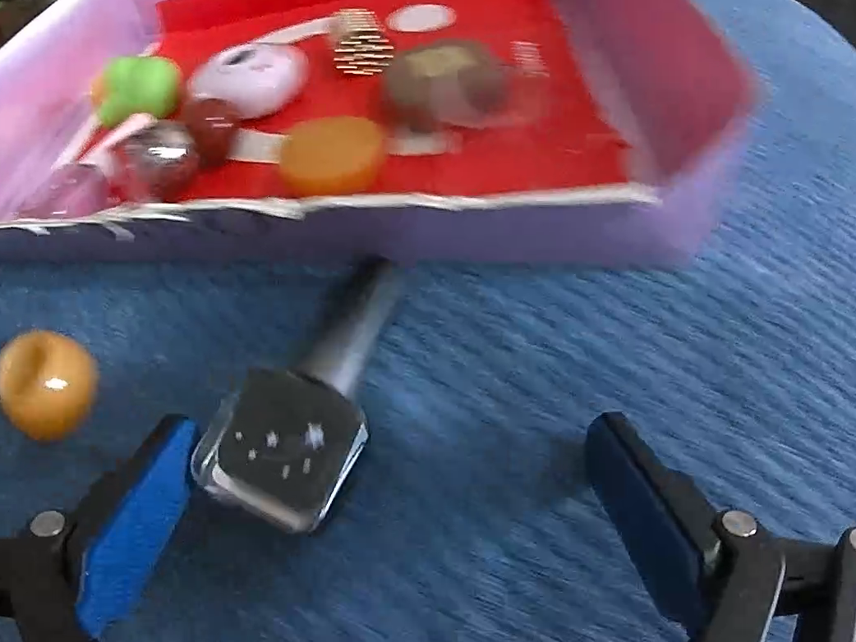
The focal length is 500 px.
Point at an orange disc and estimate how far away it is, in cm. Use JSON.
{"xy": [330, 155], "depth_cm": 16.3}
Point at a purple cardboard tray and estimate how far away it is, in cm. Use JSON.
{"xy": [663, 78], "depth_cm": 14.8}
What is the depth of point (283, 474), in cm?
9.9
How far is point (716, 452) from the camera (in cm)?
10.6
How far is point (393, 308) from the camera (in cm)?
14.5
